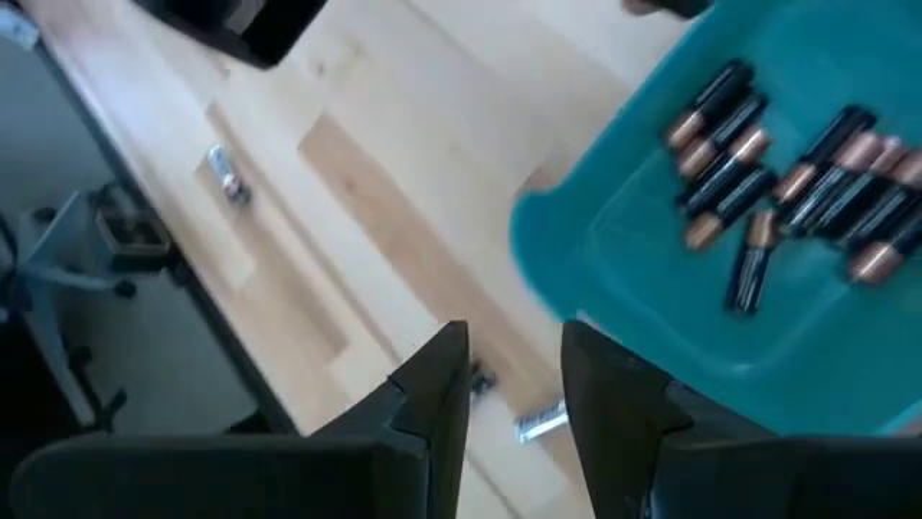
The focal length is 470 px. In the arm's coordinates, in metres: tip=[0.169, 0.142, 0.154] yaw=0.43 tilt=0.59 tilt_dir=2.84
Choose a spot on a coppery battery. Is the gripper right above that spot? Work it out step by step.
Coppery battery: at (728, 85)
Going straight down, the gripper lands at: (614, 306)
Error right in the picture ≈ 0.054 m
Error up in the picture ≈ 0.107 m
Picture right, in the arm's axes = (cos(yaw), sin(yaw)) = (cos(0.43), sin(0.43)) = (0.909, 0.417)
Picture up, in the arm's axes = (-sin(yaw), cos(yaw)) = (-0.417, 0.909)
Move = error right · picture right + error up · picture up = 0.054 · (0.909, 0.417) + 0.107 · (-0.417, 0.909) = (0.004, 0.120) m
New position = tip + move = (0.169, 0.142) + (0.004, 0.120) = (0.173, 0.262) m
Length of the move = √(0.004² + 0.120²) = 0.120 m
Lined up (within 0.02 m)? 0.120 ≥ 0.02, so no
